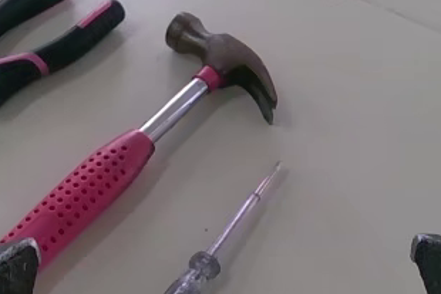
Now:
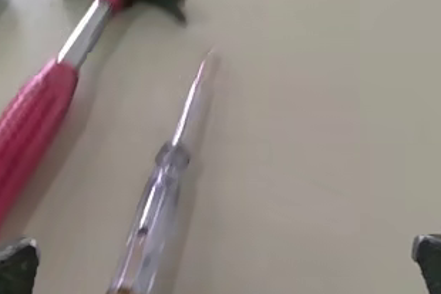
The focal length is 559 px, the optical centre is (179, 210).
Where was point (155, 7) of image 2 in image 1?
[250, 96]
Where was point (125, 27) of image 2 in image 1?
[216, 107]
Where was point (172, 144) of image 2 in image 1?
[209, 252]
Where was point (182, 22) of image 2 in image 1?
[268, 120]
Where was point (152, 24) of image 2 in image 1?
[242, 112]
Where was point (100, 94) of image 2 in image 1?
[166, 174]
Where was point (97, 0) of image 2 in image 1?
[197, 77]
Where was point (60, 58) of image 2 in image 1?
[143, 128]
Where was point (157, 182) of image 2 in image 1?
[182, 286]
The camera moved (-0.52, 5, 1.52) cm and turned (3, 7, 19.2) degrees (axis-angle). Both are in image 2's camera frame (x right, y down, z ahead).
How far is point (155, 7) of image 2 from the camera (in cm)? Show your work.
In image 1: (250, 96)
Lens distortion: small
Without the rotation = (250, 96) rotated by (-3, -7, -19.2) degrees = (146, 121)
Parallax in y = 121 - 7 = 114 px
Pixels from centre = 121 - 210 = -89 px
Depth = (focal length · move down - pixels from centre · move ahead) / parallax = (559 · 5 - (-89) · 1.52) / 114 = (2795 - (-135.28)) / 114 = 2930.28 / 114 = 25.7 cm
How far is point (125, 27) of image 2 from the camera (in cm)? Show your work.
In image 1: (216, 107)
Lens distortion: small
Without the rotation = (216, 107) rotated by (-3, -7, -19.2) degrees = (118, 141)
Parallax in y = 141 - 27 = 114 px
Pixels from centre = 141 - 210 = -69 px
Depth = (focal length · move down - pixels from centre · move ahead) / parallax = (559 · 5 - (-69) · 1.52) / 114 = (2795 - (-104.88)) / 114 = 2899.88 / 114 = 25.4 cm
